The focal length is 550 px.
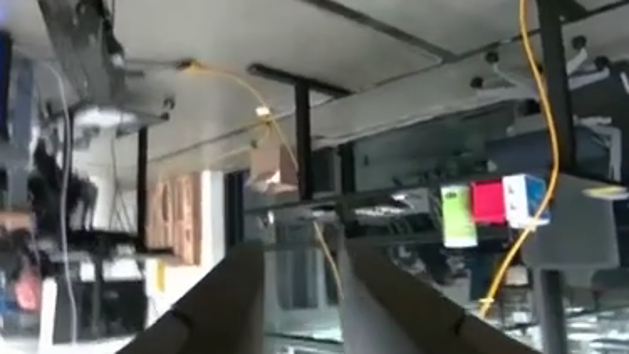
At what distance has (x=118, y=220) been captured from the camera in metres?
3.61

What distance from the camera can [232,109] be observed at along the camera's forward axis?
329.5 cm

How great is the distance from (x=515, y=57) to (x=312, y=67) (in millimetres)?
985

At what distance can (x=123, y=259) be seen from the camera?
2977 mm

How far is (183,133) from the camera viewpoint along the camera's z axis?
3.71 metres

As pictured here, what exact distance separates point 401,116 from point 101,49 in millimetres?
2435

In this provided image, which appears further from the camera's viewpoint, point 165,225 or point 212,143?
point 165,225

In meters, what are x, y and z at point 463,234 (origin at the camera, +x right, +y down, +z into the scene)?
(0.531, 0.205, 2.007)

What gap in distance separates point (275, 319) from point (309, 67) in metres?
2.39

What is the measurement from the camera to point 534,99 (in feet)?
9.92

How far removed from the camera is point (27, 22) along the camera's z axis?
2162 millimetres

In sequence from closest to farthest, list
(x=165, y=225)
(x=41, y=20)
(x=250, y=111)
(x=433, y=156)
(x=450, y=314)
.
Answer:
(x=450, y=314), (x=41, y=20), (x=250, y=111), (x=433, y=156), (x=165, y=225)

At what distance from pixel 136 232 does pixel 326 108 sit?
4.530 feet

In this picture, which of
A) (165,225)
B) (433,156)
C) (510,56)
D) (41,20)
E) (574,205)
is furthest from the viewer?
(165,225)

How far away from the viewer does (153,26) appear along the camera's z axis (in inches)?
87.32

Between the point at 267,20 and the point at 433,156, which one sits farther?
the point at 433,156

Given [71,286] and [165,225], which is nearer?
[71,286]

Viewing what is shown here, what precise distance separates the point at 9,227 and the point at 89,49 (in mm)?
1408

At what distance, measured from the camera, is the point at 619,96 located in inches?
109.39

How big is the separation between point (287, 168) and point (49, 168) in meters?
1.59

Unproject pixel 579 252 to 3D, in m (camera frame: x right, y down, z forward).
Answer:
(1.146, 0.329, 2.464)

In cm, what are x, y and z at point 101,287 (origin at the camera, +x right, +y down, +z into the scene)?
(-116.3, 60.4, 287.0)

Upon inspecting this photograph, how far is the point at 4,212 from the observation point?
239.5 centimetres
